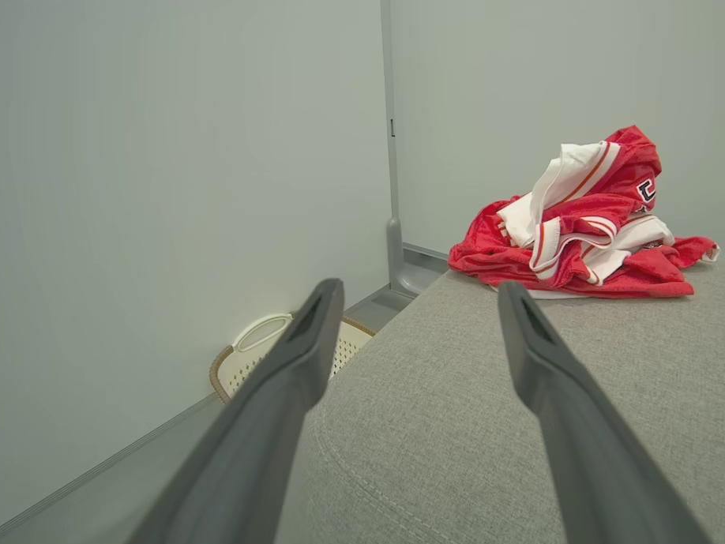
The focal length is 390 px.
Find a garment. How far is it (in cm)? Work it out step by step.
Position in the image: (576, 239)
Endpoints: (584, 144), (584, 294)
Apparent size = 294 - 144 = 150 px
Real size: about 14.9 cm
Distance = focal length * real size / apparent size = 390 * 14.9 / 150 = 38.7 cm
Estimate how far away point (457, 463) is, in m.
0.248
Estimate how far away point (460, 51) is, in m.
0.843
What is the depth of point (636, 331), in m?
0.326
